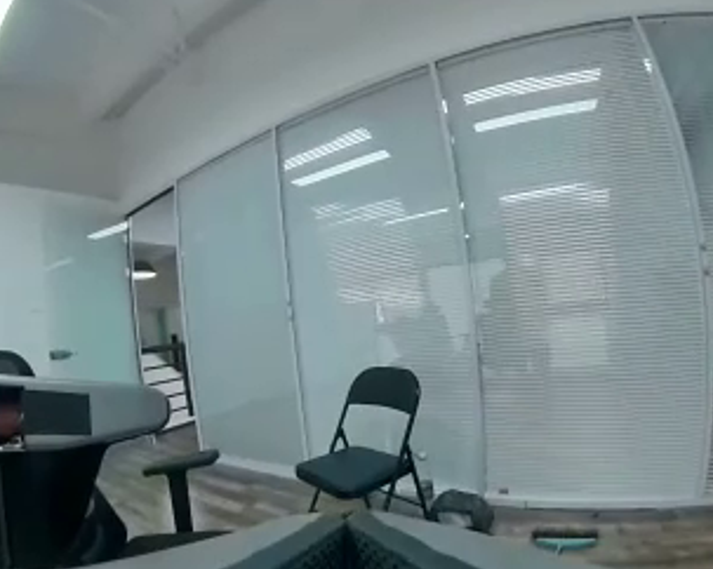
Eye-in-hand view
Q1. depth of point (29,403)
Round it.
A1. 12 centimeters

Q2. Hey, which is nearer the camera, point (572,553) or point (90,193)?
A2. point (572,553)

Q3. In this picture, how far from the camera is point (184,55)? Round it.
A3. 289 centimeters

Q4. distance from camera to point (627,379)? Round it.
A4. 135 centimeters

